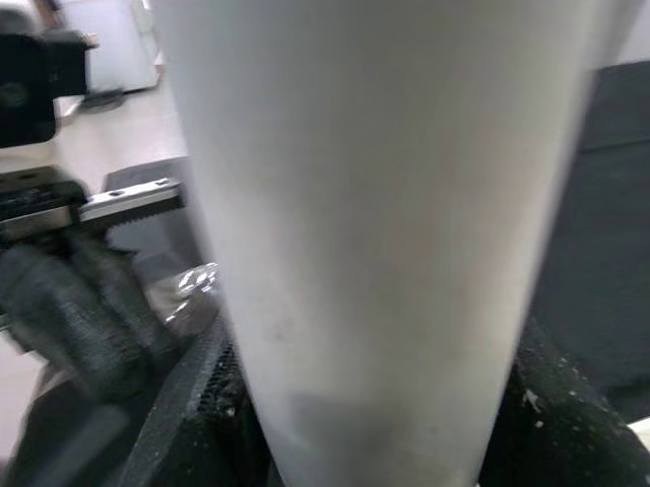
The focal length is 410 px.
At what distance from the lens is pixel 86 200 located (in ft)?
0.540

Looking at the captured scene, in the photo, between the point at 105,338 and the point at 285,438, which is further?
the point at 105,338

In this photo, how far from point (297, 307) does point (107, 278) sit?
11.1 cm

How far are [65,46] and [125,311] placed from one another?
0.313 feet

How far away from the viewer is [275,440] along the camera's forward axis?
0.062 metres

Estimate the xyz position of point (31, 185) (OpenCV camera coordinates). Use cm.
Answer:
(-11.3, -2.1, 15.7)

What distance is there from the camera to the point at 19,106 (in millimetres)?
139

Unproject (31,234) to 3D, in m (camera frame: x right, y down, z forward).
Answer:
(-0.106, -0.002, 0.147)

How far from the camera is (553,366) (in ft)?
0.199

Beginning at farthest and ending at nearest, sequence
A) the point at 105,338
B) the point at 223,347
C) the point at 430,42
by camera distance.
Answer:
the point at 105,338 → the point at 223,347 → the point at 430,42

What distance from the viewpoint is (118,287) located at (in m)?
0.136

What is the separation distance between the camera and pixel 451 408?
5.5 centimetres

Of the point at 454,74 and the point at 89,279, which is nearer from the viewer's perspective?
the point at 454,74

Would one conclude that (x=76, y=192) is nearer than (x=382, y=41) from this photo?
No

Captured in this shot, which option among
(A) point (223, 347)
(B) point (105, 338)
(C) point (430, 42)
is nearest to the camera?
(C) point (430, 42)

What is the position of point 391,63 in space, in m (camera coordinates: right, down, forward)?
(0.007, -0.019, 0.044)

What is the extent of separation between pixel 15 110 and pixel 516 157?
0.526ft

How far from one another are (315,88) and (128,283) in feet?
0.392

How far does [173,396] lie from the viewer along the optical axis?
0.061 metres

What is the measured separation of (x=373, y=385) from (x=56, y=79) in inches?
6.18

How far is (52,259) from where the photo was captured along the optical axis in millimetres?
141

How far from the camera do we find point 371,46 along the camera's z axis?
4.3cm
